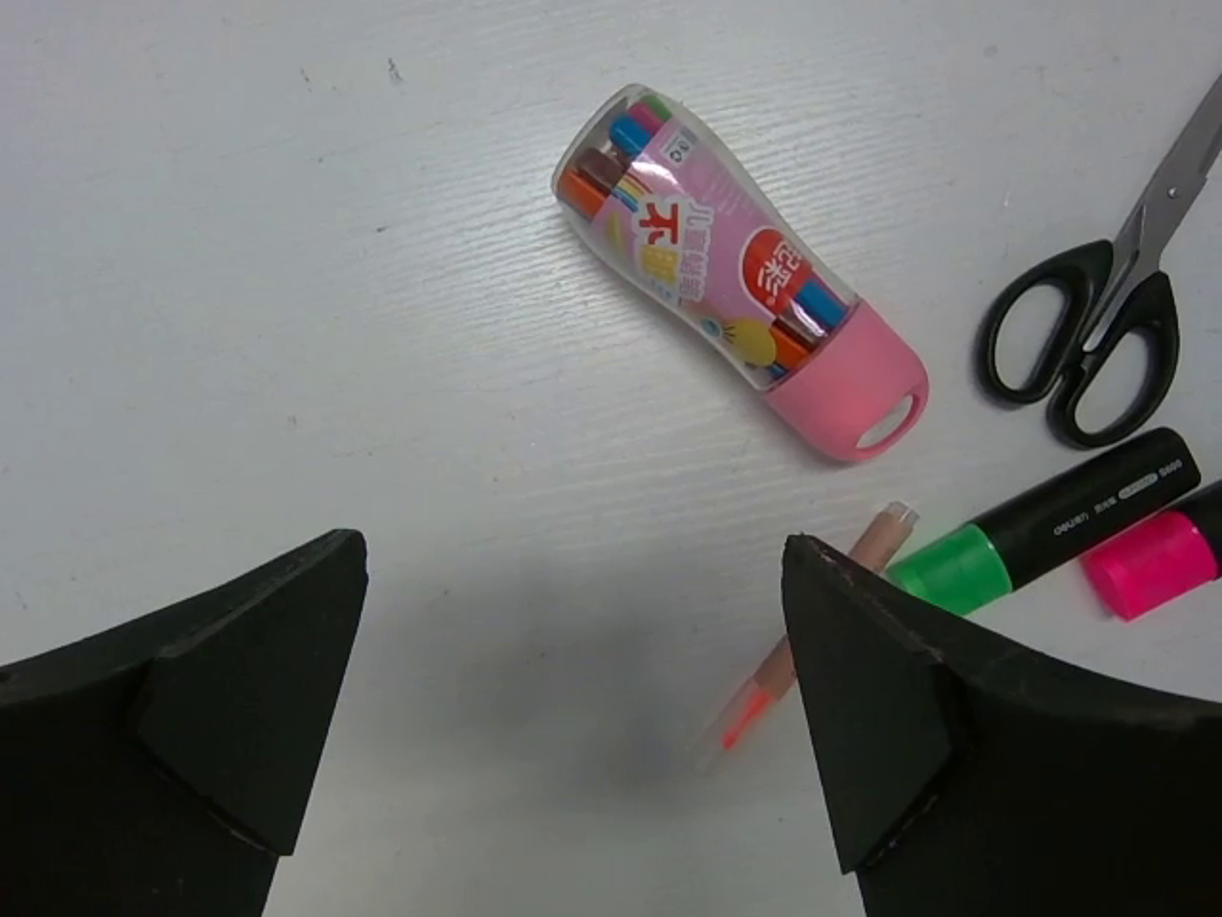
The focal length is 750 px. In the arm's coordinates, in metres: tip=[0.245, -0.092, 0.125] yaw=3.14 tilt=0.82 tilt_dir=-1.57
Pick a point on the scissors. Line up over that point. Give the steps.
Scissors: pixel (1114, 287)
Spot straight below the gripper: (586, 491)
Gap right in the picture ≈ 0.178 m
Gap up in the picture ≈ 0.069 m
Picture right, in the arm's axes = (cos(yaw), sin(yaw)) = (cos(3.14), sin(3.14)) = (-1.000, 0.002)
Picture up, in the arm's axes = (-sin(yaw), cos(yaw)) = (-0.002, -1.000)
Move = gap right · picture right + gap up · picture up = 0.178 · (-1.000, 0.002) + 0.069 · (-0.002, -1.000) = (-0.178, -0.069) m
New position = tip + move = (0.245, -0.092) + (-0.178, -0.069) = (0.067, -0.161) m
Length of the move = √((-0.178)² + (-0.069)²) = 0.191 m
Lined up to begin with (within 0.02 m)? 0.191 ≥ 0.02, so no
